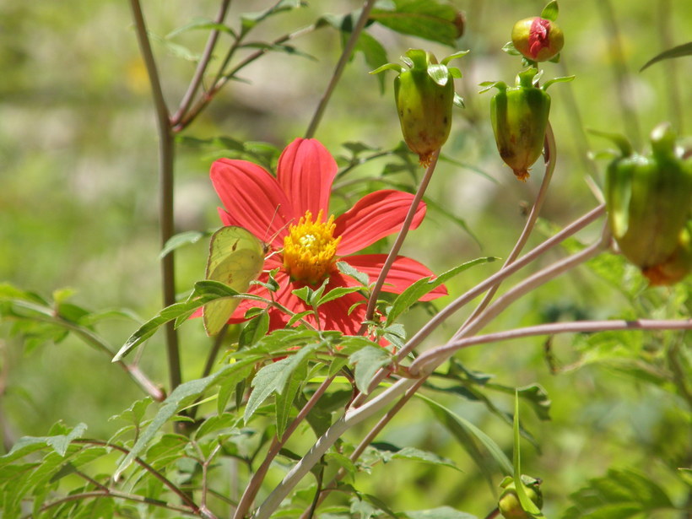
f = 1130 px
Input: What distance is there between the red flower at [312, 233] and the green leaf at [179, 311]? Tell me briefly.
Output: 3.4 inches or so.
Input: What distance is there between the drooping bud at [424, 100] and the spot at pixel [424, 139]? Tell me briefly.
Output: 0.5 inches or so.
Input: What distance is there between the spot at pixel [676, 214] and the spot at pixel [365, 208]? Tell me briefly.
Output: 6.2 inches or so.
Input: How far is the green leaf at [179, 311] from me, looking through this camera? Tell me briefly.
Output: Roughly 13.4 inches from the viewpoint.
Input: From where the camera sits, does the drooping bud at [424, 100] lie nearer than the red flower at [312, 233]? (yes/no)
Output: Yes.
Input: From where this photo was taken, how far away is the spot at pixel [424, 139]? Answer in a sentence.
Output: That's 13.7 inches.
